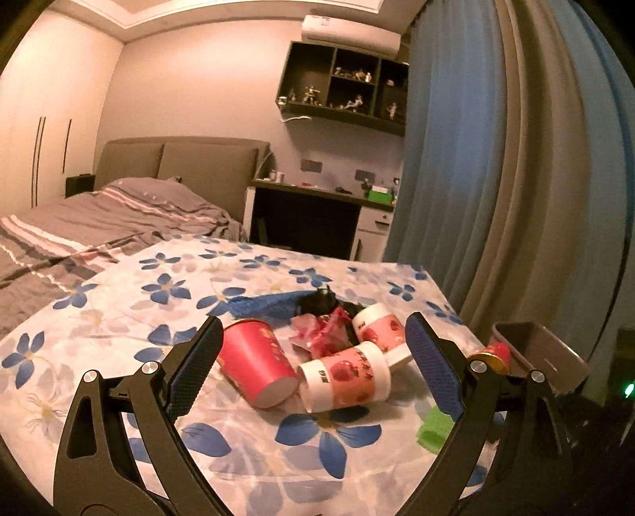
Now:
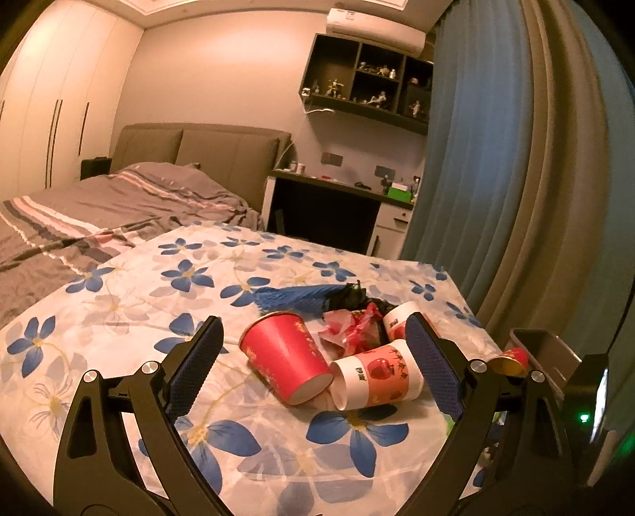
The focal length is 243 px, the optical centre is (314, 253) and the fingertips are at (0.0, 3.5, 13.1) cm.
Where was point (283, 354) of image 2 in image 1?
[248, 360]
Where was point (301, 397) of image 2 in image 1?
[270, 401]
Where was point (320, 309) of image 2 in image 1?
[292, 315]
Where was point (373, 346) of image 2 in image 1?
[340, 349]
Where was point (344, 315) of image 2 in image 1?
[309, 319]
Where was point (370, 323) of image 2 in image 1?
[338, 326]
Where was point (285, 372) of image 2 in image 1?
[250, 377]
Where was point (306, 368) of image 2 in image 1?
[270, 372]
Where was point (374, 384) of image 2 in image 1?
[338, 386]
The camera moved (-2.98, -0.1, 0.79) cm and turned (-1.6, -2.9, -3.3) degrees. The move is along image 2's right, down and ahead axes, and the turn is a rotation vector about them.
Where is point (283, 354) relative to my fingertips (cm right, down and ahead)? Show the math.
Same point in image 1: (248, 360)
Lens distortion: too large to triangulate
Estimated depth: about 20.9 cm
Right of the camera: about -2.9 cm
Down from the camera: about 9.4 cm
From the fingertips = (right, down, depth) - fingertips = (-2.9, 9.4, 20.9) - (0.0, 3.5, 13.1) = (-2.9, 5.9, 7.8) cm
Is that point where the fingertips would close? no
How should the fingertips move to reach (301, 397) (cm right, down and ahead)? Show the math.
Same point in image 1: (270, 401)
Lens distortion: too large to triangulate
Estimated depth: about 19.9 cm
Right of the camera: about -1.2 cm
Down from the camera: about 13.7 cm
From the fingertips = (right, down, depth) - fingertips = (-1.2, 13.7, 19.9) - (0.0, 3.5, 13.1) = (-1.2, 10.2, 6.8) cm
Is that point where the fingertips would close? no
